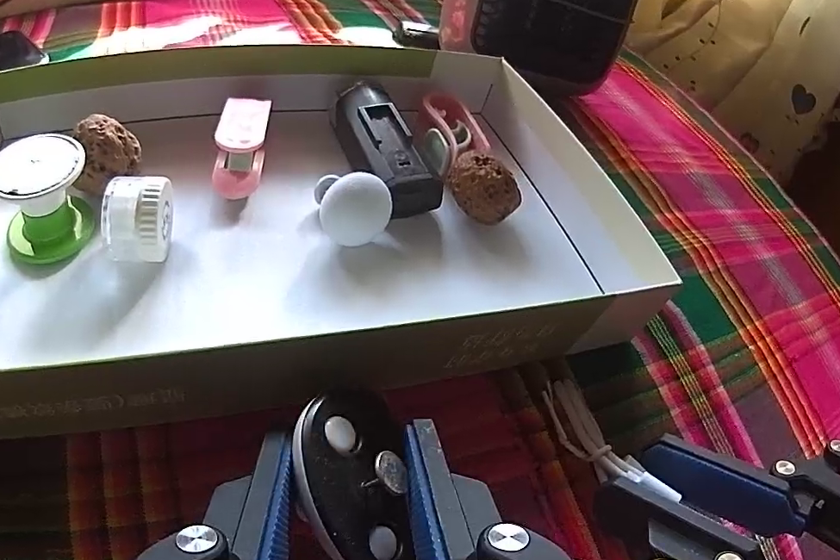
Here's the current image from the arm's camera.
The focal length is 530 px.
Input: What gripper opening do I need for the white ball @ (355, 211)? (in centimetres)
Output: 2.6
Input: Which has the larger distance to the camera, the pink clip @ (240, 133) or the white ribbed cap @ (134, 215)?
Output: pink clip
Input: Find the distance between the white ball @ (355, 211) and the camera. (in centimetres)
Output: 17.3
